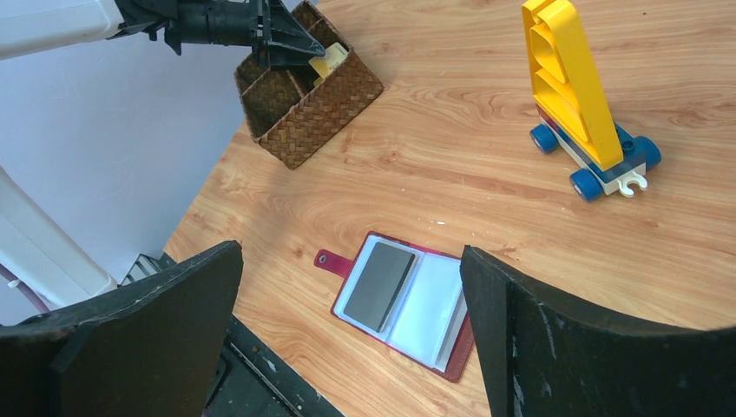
Question: To bring the card holder @ (425, 332) into line with the stationary gripper, toward which side of the picture should it be moved?
Answer: Left

Question: Quick check: is the red cover @ (328, 261) within 460 mm of the fingertips on the gripper, as the crow flies? True or false?
Answer: True

Question: In the image, is the red cover @ (328, 261) up or down from the card holder @ (425, 332)?
Answer: Up

